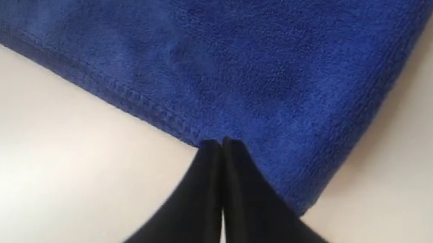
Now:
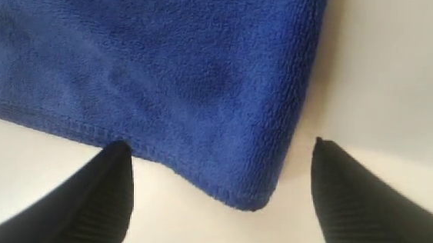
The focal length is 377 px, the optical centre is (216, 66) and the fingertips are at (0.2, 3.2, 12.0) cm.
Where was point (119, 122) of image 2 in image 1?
[168, 98]
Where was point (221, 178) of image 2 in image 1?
[270, 177]
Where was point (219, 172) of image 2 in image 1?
[270, 171]
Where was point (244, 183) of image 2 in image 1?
[295, 188]
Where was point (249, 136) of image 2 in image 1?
[310, 144]
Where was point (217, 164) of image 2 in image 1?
[268, 163]
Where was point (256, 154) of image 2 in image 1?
[314, 163]
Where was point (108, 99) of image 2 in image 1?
[163, 73]
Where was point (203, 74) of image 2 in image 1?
[273, 74]
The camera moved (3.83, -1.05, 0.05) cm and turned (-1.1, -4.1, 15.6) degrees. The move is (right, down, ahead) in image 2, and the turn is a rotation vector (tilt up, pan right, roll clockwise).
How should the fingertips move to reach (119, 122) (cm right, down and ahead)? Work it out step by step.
Same point in image 1: (168, 98)
Lens distortion: small
Without the rotation = (168, 98) rotated by (1.1, 4.1, -15.6) degrees = (204, 99)
Shift in x = 204 - 119 = 85 px
Pixels from centre = 204 - 216 = -12 px
Depth = (focal length · move right - pixels from centre · move ahead) / shift = (377 · 3.83 - (-12) · 0.05) / 85 = (1443.91 - (-0.6)) / 85 = 1444.51 / 85 = 17.0 cm
Right of the camera = (x - centre x) · depth / focal length = (119 - 216) · 17.0 / 377 = -4.4 cm
Down from the camera = (y - centre y) · depth / focal length = (122 - 66) · 17.0 / 377 = 2.5 cm
Offset = (right, down, depth) - fingertips = (-4.4, 2.5, 17.0) - (0.2, 3.2, 12.0) = (-4.6, -0.7, 5.0) cm
Between the fingers? no
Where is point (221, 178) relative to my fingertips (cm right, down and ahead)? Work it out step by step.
Same point in image 1: (270, 177)
Lens distortion: small
Without the rotation = (270, 177) rotated by (1.1, 4.1, -15.6) degrees = (325, 148)
Shift in x = 325 - 221 = 104 px
Pixels from centre = 325 - 216 = 109 px
Depth = (focal length · move right - pixels from centre · move ahead) / shift = (377 · 3.83 - 109 · 0.05) / 104 = (1443.91 - 5.45) / 104 = 1438.46 / 104 = 13.8 cm
Right of the camera = (x - centre x) · depth / focal length = (221 - 216) · 13.8 / 377 = 0.2 cm
Down from the camera = (y - centre y) · depth / focal length = (178 - 66) · 13.8 / 377 = 4.1 cm
Offset = (right, down, depth) - fingertips = (0.2, 4.1, 13.8) - (0.2, 3.2, 12.0) = (0.0, 0.9, 1.8) cm
Between the fingers? maybe
